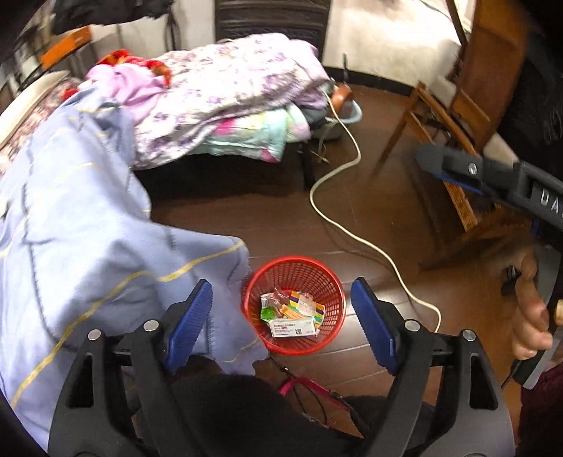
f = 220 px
| distance camera to the spot at 440,311 (m) | 0.58 |
| distance camera to the spot at 431,73 (m) | 1.14 |
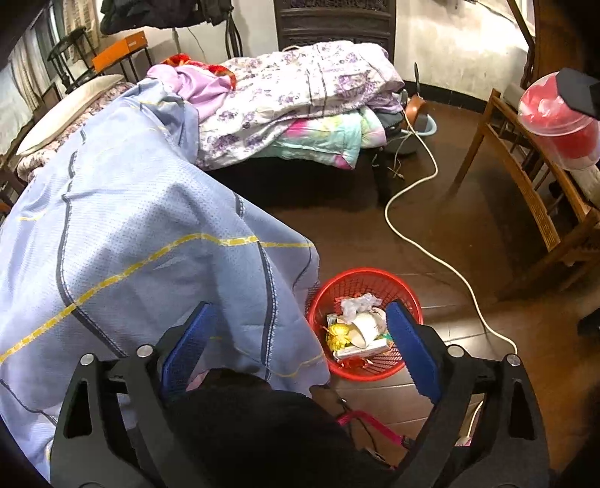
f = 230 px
| distance camera to the spot at 371,92 (m) | 0.43 |
| distance camera to the spot at 428,345 (m) | 0.07 |
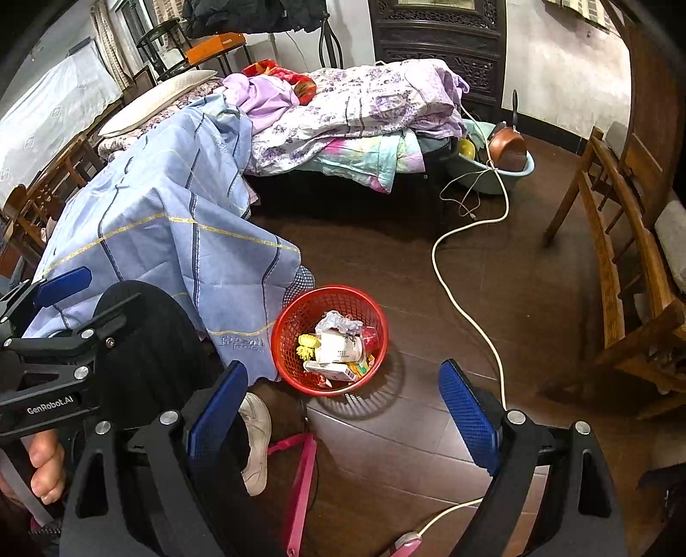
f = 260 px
| distance camera to the spot at 360,225 (m) | 0.81 |
| distance camera to the spot at 350,101 (m) | 0.48 |
